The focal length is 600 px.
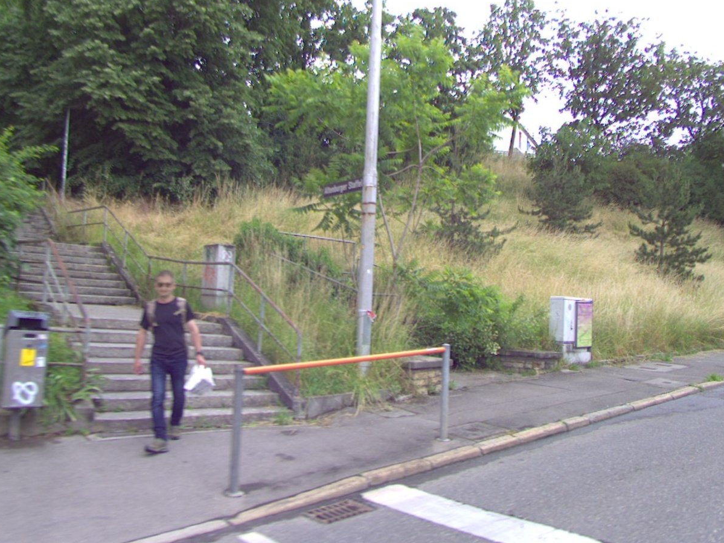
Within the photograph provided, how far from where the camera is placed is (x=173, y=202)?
19.6 m

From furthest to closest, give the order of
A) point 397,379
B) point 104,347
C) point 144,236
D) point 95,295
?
point 144,236 > point 95,295 > point 397,379 > point 104,347

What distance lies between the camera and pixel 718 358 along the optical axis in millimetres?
13579

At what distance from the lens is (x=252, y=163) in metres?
20.7

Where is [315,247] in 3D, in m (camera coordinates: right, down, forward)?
(-1.18, -0.59, 15.10)

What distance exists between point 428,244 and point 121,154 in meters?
10.5

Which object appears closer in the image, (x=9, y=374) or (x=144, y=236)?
(x=9, y=374)

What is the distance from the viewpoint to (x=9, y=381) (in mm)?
5207

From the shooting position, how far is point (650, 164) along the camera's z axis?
4140cm

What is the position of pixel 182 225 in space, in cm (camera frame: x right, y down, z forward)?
(-507, -125, 1673)

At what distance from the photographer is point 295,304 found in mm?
9993

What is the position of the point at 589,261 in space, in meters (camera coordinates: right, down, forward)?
(8.19, -0.34, 22.13)

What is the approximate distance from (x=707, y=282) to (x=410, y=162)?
1697 centimetres

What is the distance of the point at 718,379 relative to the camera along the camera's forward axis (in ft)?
35.3

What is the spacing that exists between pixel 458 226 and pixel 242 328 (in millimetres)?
11842

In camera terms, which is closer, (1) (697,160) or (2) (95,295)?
(2) (95,295)

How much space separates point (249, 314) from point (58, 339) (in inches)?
135

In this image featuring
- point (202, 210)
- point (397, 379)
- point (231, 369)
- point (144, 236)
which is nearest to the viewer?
point (231, 369)

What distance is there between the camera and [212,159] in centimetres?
1991

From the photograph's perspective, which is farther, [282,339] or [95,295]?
[95,295]

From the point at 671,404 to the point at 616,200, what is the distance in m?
33.5

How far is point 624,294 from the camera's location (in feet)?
51.3

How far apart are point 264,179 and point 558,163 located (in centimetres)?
1529
